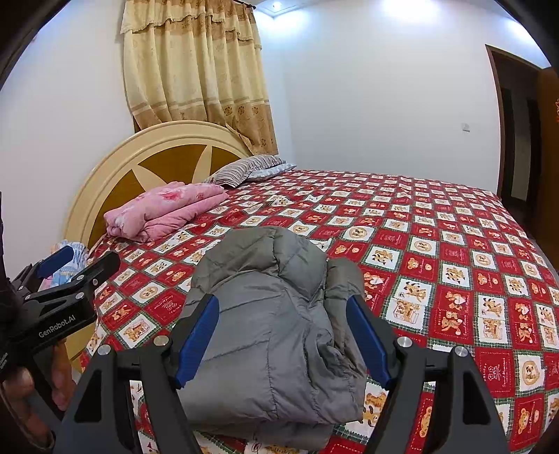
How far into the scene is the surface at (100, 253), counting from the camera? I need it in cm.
Approximately 73.0 cm.
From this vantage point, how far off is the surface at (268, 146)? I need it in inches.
Approximately 77.2 in.
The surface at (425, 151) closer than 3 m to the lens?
Yes.
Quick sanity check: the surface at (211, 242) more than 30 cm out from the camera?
Yes.
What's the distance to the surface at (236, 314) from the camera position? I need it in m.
Approximately 0.236 m.
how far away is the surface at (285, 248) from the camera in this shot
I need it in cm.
Approximately 32.9 cm.
